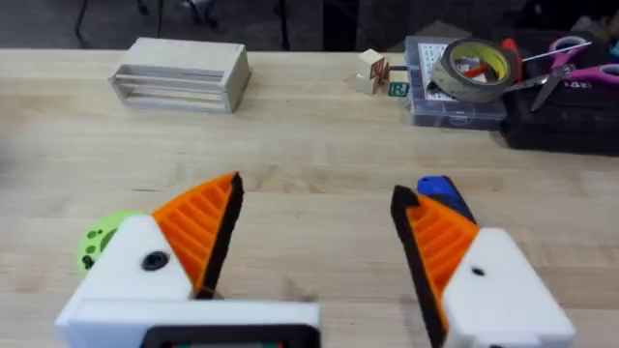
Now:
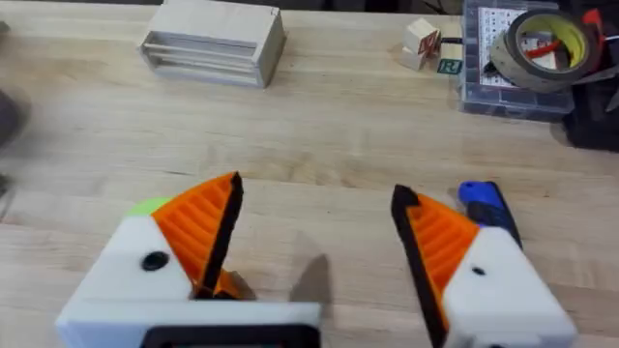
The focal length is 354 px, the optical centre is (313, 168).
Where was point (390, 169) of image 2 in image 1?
[354, 175]
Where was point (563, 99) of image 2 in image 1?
[496, 108]
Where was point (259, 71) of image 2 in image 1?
[227, 96]
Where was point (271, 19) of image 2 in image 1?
[237, 52]
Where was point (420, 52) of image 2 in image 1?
[371, 77]
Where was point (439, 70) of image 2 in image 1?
[390, 92]
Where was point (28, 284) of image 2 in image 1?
out of view
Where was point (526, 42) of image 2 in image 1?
[460, 67]
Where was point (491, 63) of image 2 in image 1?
[433, 82]
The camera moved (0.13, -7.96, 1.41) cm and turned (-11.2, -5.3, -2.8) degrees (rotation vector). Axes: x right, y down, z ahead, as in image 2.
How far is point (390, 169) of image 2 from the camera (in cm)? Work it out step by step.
Same point in image 1: (354, 175)
Lens distortion: small
With the camera's turn undone = (354, 175) rotated by (11.2, 5.3, 2.8) degrees = (390, 108)
Disparity in y = 108 − 169 = -61 px
Pixels from centre = 108 − 168 = -60 px
Depth = (focal length × move down − pixels from centre × move ahead) / disparity = (354 × (-7.96) − (-60) × 1.41) / (-61) = (-2817.84 − (-84.6)) / (-61) = -2733.24 / (-61) = 44.8 cm
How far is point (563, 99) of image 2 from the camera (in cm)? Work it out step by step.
Same point in image 1: (496, 108)
Lens distortion: small
With the camera's turn undone = (496, 108) rotated by (11.2, 5.3, 2.8) degrees = (556, 39)
Disparity in y = 39 − 99 = -60 px
Pixels from centre = 39 − 168 = -129 px
Depth = (focal length × move down − pixels from centre × move ahead) / disparity = (354 × (-7.96) − (-129) × 1.41) / (-60) = (-2817.84 − (-181.89)) / (-60) = -2635.95 / (-60) = 43.9 cm
